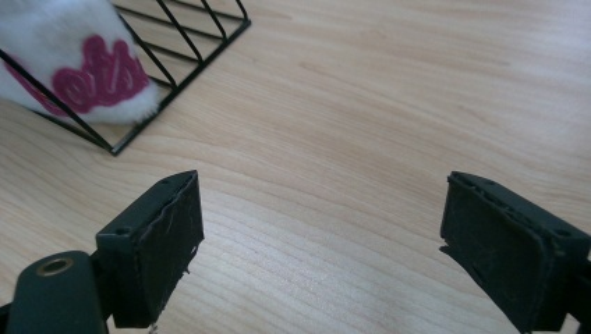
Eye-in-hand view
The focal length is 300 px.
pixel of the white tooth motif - can't see any white tooth motif
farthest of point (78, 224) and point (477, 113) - point (477, 113)
